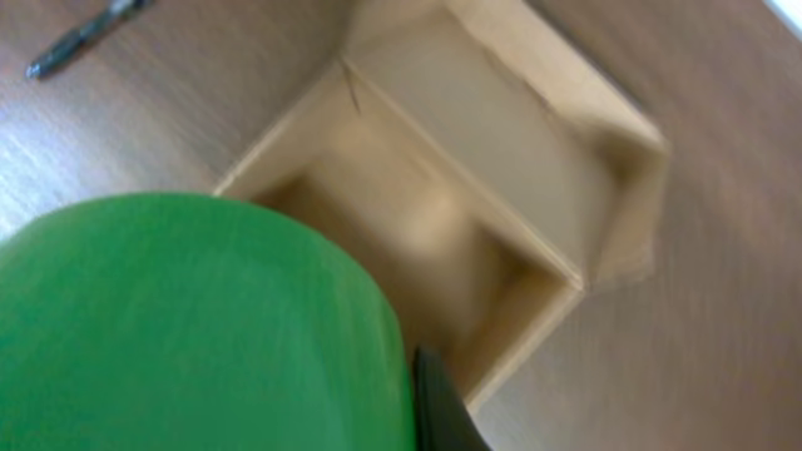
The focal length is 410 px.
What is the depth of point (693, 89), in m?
0.332
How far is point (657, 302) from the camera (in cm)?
33.1
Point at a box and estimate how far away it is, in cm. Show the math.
Pixel: (464, 155)
Edge pixels: (333, 67), (589, 283)
Span in pixels = sqrt((589 - 333)^2 + (283 - 67)^2) = 335 px
True span ≈ 19.6 cm
Depth = focal length * true span / span in pixels = 410 * 19.6 / 335 = 24.0 cm
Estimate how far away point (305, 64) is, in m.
0.335
